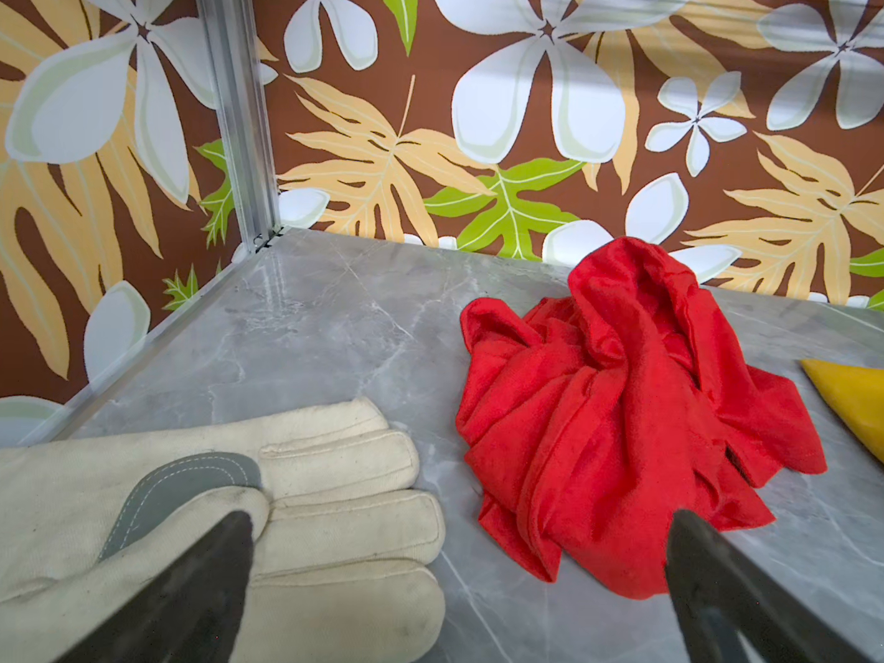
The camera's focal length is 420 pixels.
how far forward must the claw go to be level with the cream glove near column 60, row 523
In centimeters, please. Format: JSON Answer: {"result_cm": 7.8}
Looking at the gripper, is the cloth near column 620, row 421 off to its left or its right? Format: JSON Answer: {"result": "right"}
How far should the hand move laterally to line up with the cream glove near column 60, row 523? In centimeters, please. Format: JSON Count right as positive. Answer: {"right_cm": -19.3}
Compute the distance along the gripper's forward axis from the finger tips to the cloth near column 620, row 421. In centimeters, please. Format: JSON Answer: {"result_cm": 11.3}
